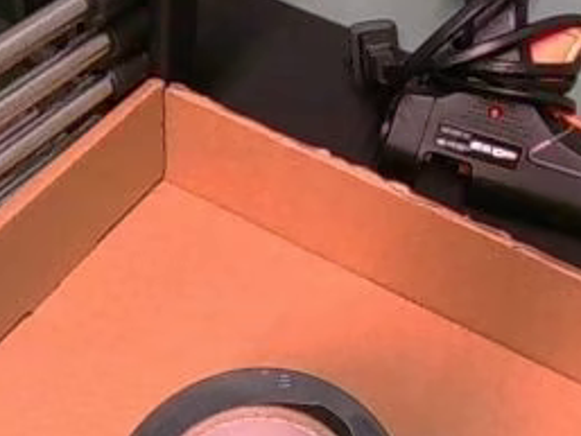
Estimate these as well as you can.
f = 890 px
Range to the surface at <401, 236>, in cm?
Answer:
25.6 cm.
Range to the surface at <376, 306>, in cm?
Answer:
26.8 cm.
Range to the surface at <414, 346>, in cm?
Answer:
25.9 cm.
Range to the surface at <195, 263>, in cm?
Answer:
27.4 cm.
